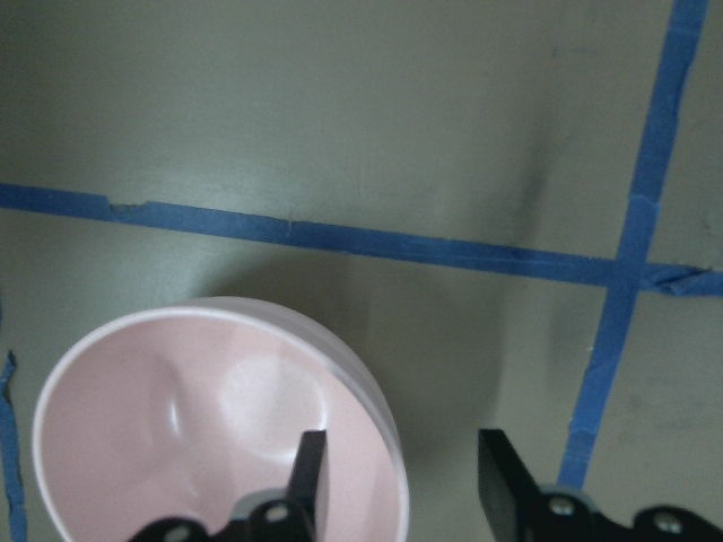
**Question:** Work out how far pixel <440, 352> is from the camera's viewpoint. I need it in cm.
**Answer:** Approximately 19.4 cm

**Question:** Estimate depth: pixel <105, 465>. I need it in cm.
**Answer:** Approximately 18.2 cm

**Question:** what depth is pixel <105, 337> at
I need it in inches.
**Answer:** Approximately 6.1 in

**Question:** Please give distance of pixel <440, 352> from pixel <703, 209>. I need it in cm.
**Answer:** Approximately 9.8 cm

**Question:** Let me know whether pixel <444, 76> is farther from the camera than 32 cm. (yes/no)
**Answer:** No

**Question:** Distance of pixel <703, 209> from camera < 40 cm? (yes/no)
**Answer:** Yes

